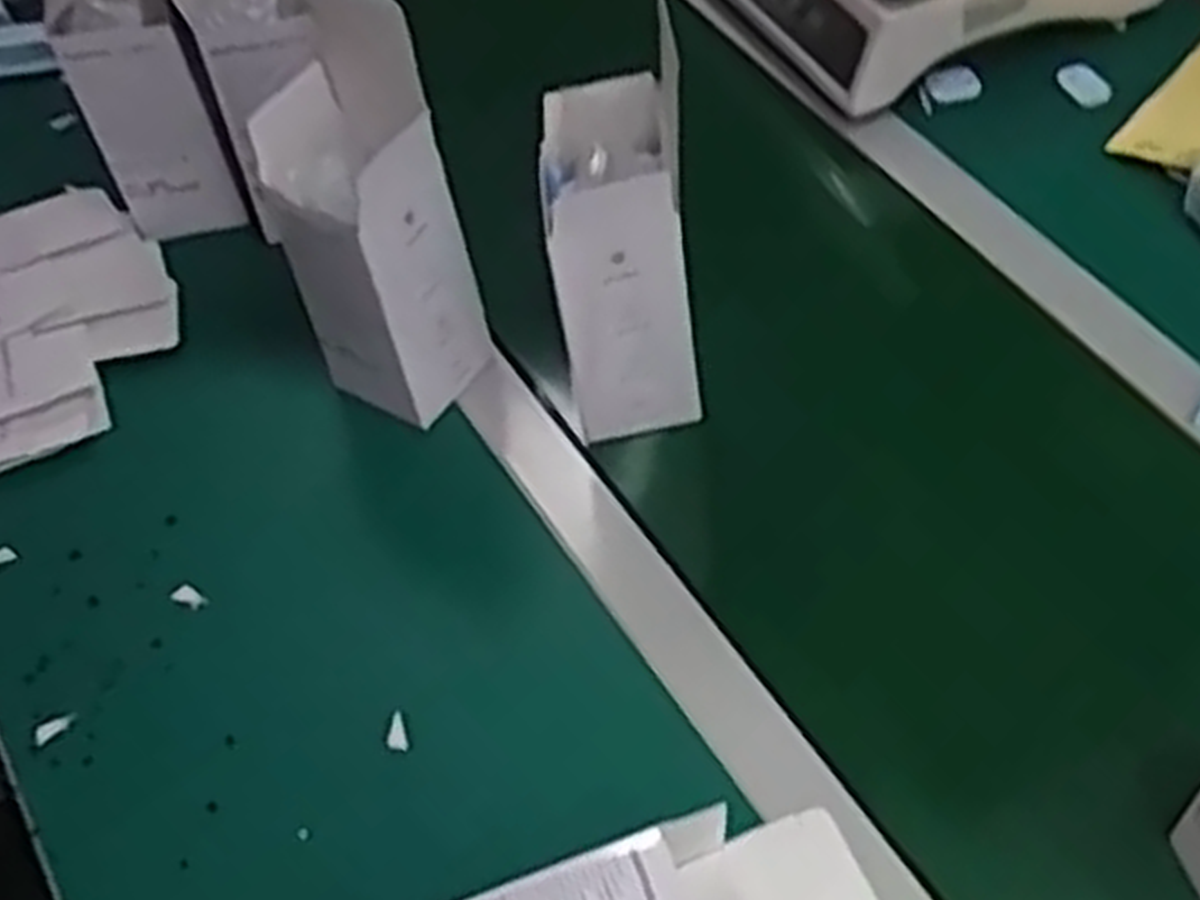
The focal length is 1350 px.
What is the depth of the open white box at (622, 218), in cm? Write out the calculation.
Edge pixels: (659, 0), (688, 425)
Physical size ≈ 24.4 cm
Apparent size = √((688 − 659)² + (425 − 0)²) = 426 px
Distance = focal length × physical size ÷ apparent size = 1350 × 24.4 ÷ 426 = 77.3 cm
